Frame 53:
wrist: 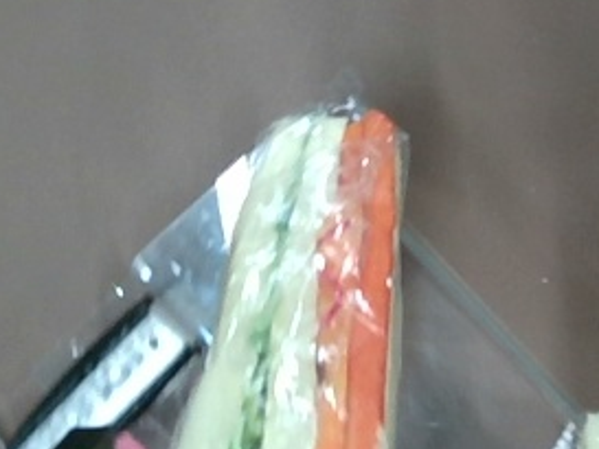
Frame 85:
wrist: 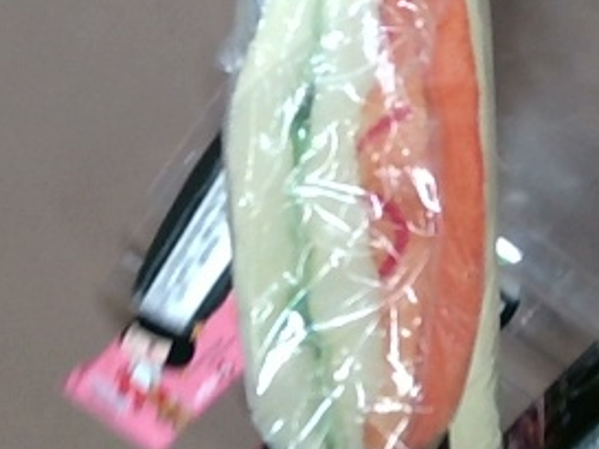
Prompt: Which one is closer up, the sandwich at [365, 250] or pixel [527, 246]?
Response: the sandwich at [365, 250]

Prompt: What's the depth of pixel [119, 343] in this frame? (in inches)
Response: roughly 14.9 inches

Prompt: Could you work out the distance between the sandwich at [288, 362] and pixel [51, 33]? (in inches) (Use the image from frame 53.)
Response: roughly 11.6 inches

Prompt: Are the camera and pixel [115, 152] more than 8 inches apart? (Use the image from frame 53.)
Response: yes

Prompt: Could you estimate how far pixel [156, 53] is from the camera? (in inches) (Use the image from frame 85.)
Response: roughly 15.6 inches

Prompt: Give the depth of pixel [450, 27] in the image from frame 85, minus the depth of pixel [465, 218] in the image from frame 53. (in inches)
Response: -11.3 inches

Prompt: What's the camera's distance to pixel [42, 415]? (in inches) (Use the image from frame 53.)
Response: roughly 12.9 inches

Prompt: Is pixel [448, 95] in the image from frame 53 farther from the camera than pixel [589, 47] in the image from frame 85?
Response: yes

